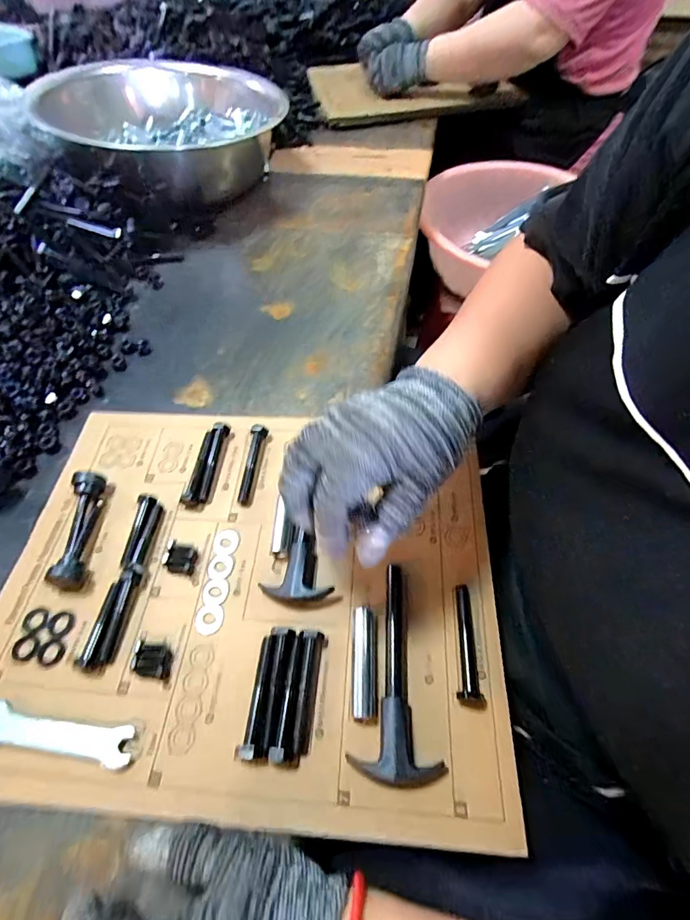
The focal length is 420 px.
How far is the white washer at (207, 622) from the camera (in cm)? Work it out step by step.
Edge pixels: (208, 604), (208, 636)
Actual size ≈ 2.3 cm
Apparent size = 636 - 604 = 32 px
Depth = focal length × actual size / apparent size = 420 × 2.3 / 32 = 30.2 cm
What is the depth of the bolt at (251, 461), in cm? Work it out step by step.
Edge pixels: (261, 424), (244, 507)
Actual size ≈ 7.6 cm
Apparent size = √((261 - 244)² + (507 - 424)²) = 85 px
Depth = focal length × actual size / apparent size = 420 × 7.6 / 85 = 37.6 cm
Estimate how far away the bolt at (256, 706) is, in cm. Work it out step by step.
Edge pixels: (265, 637), (248, 763)
Actual size ≈ 8.3 cm
Apparent size = √((265 - 248)² + (763 - 637)²) = 127 px
Depth = focal length × actual size / apparent size = 420 × 8.3 / 127 = 27.4 cm
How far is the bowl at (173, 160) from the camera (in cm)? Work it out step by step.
Edge pixels: (24, 101), (287, 115)
Actual size ≈ 40.9 cm
Apparent size = √((287 - 24)² + (115 - 101)²) = 263 px
Depth = focal length × actual size / apparent size = 420 × 40.9 / 263 = 65.3 cm
